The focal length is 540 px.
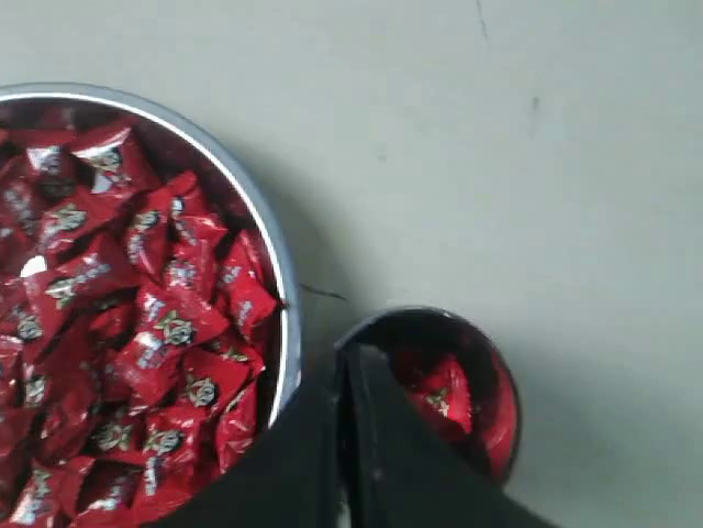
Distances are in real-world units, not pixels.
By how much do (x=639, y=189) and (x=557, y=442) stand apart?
0.417 ft

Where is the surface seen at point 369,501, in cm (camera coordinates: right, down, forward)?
(0.2, 3.1, 6.4)

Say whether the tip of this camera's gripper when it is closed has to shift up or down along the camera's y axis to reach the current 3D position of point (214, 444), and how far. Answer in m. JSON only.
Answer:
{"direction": "down", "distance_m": 0.051}

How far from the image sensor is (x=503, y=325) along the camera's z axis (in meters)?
0.25

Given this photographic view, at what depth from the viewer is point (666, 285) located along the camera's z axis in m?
0.26

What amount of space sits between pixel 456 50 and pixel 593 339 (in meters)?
0.16

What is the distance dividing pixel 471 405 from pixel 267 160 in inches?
6.06

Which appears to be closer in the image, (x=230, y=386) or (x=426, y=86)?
(x=230, y=386)

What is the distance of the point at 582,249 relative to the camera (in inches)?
10.23

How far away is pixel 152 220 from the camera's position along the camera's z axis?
24.4cm

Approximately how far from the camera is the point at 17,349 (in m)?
0.23

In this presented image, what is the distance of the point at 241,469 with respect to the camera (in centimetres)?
7.1

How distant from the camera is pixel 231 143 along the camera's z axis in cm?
27.5

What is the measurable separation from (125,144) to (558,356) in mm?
219

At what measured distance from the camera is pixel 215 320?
0.740 ft

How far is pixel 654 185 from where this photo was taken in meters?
0.27

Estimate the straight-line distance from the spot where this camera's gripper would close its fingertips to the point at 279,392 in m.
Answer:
0.09

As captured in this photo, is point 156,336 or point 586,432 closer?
point 156,336

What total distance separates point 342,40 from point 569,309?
178 millimetres

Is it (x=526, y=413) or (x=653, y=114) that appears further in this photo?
(x=653, y=114)

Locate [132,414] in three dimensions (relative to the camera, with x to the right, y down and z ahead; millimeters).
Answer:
(-91, 73, 230)

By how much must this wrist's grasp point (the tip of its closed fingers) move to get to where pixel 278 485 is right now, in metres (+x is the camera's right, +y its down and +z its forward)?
(-0.008, -0.002, -0.053)

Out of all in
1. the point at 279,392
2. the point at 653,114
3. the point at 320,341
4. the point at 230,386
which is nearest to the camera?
the point at 279,392

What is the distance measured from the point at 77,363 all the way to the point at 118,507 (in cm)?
5.8

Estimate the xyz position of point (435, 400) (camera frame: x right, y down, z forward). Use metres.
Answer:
(0.031, 0.057, 0.194)

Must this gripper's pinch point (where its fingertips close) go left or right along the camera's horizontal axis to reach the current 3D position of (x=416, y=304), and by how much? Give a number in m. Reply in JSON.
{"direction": "right", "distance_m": 0.032}

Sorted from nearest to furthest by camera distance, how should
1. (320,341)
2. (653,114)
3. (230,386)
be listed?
(230,386), (320,341), (653,114)
